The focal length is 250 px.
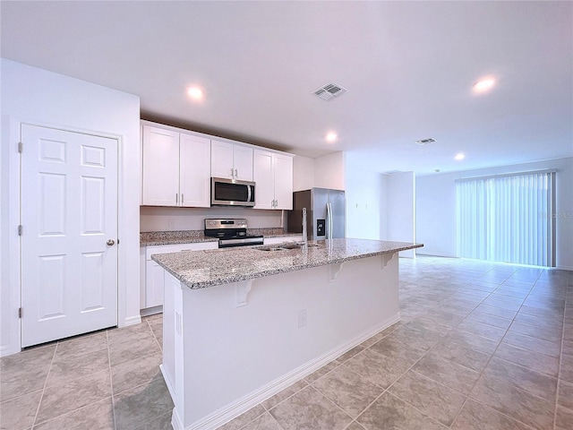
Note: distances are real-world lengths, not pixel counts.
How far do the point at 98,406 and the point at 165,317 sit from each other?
1.90 ft

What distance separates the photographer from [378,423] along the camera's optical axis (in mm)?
1391

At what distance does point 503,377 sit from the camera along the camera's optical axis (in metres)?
1.79

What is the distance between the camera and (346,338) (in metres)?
2.18

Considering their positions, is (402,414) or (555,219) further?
(555,219)

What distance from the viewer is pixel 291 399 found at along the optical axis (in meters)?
1.57

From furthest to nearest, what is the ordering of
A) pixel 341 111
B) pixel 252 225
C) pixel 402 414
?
pixel 252 225 > pixel 341 111 > pixel 402 414

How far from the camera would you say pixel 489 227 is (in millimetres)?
6398

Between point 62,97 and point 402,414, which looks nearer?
point 402,414

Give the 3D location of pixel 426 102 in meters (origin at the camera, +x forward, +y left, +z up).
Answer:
(2.78, -1.59, 1.27)

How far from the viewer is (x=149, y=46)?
189cm

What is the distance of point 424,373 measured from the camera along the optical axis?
1.84 meters

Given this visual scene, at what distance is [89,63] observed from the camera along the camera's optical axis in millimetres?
2109

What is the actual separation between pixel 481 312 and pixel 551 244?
437 centimetres

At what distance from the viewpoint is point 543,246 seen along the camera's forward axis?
5.62 metres

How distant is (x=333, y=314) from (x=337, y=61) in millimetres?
2123

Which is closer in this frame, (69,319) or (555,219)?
(69,319)

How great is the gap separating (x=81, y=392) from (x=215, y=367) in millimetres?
1024

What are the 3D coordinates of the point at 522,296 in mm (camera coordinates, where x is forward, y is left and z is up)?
(3637, -3495, -1200)

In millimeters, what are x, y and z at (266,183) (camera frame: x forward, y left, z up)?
(4250, 349, 550)

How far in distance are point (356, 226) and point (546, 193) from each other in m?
4.21

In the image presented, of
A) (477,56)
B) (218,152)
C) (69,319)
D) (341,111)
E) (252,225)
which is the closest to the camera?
(477,56)

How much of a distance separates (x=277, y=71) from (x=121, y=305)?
2813mm
